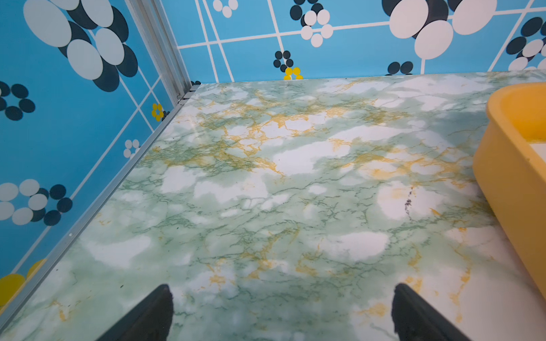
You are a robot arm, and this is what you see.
Question: Which has the larger depth value, the box wall located at (520, 195) or pixel (132, 334)?
Answer: the box wall located at (520, 195)

Question: Let me know the depth of pixel (480, 99).
Answer: approx. 302 mm

Question: Which is closest to the camera between pixel (386, 329) and pixel (59, 184)?
Answer: pixel (386, 329)

Question: Work out which of pixel (349, 138) and pixel (156, 124) is closer to the camera.
Answer: pixel (349, 138)

Question: Find the distance between pixel (475, 52) and the camera.
Answer: approx. 355 mm

